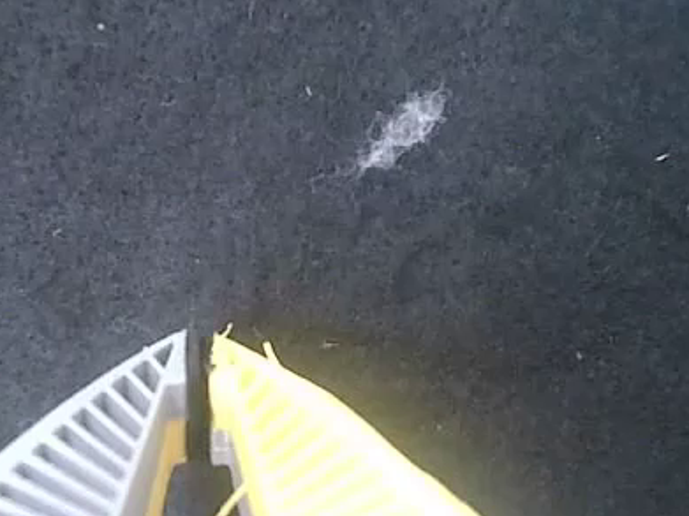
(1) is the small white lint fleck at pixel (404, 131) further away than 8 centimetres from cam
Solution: Yes
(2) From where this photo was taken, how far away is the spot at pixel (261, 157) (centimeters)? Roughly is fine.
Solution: 13 centimetres
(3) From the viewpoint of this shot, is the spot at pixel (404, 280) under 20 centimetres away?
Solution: Yes
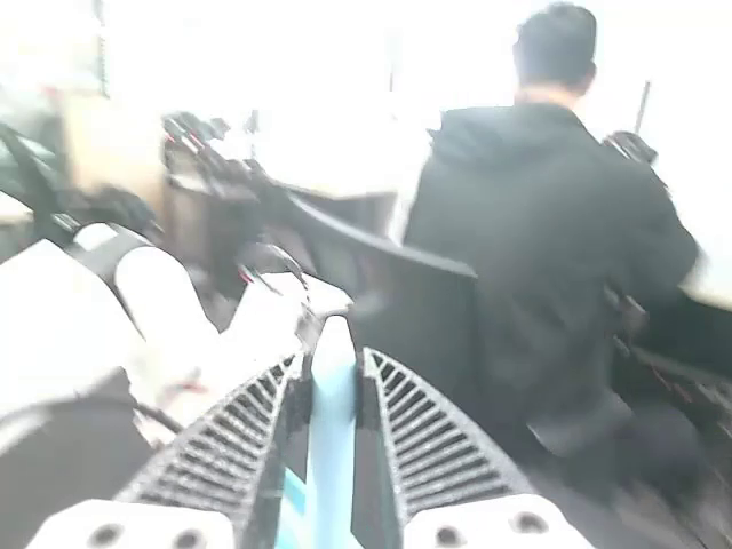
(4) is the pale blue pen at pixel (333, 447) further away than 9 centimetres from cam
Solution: Yes
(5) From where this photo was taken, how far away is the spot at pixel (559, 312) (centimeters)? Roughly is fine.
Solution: 72 centimetres
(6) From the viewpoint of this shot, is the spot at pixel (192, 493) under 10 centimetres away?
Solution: Yes
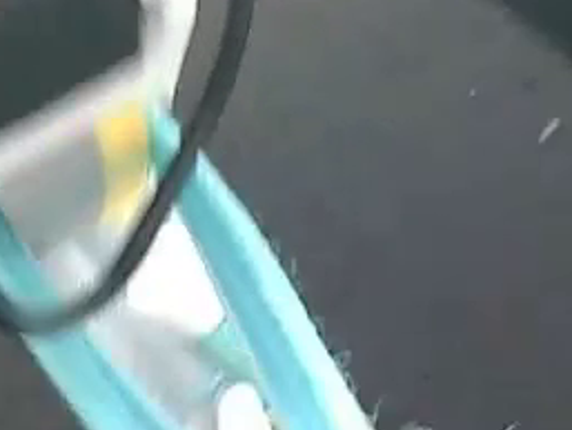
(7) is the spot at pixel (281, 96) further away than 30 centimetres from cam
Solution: Yes
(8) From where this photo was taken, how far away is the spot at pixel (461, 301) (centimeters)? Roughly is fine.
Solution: 40 centimetres
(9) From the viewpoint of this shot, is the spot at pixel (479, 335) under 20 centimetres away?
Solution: No
